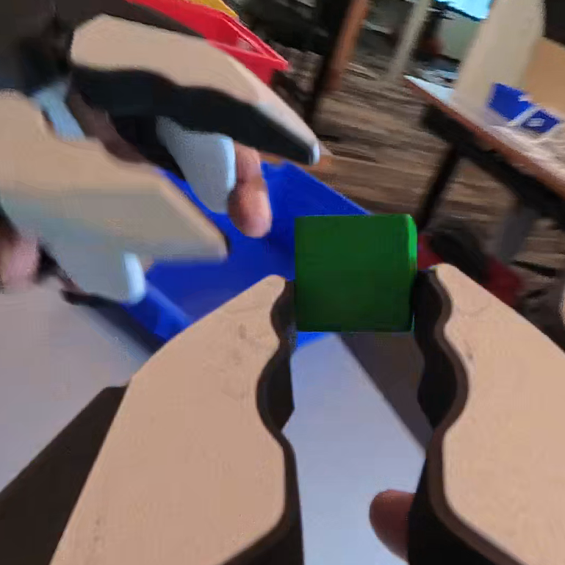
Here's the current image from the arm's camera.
The surface at <507, 98> has a depth from the camera of 2.423 meters.
In camera coordinates, the surface at <290, 480> has a depth of 0.077 meters.
Measured from the camera, the closer of the surface at <512, 336> and the surface at <550, 534> is the surface at <550, 534>.
